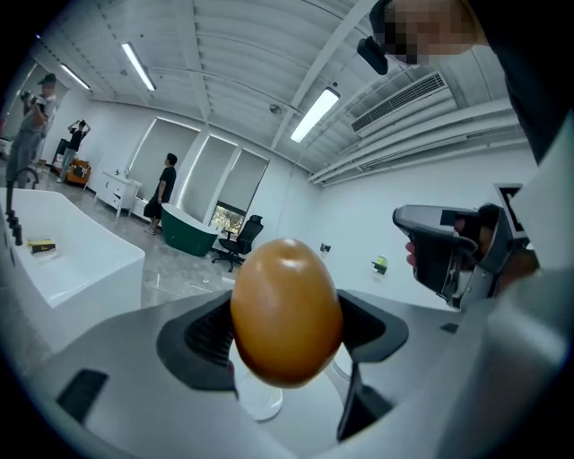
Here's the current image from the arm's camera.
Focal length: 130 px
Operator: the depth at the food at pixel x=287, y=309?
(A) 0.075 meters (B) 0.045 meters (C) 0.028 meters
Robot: A
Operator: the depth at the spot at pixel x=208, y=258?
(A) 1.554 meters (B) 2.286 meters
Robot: B
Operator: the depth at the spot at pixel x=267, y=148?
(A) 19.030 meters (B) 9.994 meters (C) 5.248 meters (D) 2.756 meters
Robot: D
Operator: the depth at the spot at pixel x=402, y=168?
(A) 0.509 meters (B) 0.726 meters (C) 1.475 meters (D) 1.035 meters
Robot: C
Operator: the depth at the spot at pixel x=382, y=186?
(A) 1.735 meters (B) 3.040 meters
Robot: A
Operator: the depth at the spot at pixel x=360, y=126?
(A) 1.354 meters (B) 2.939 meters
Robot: A
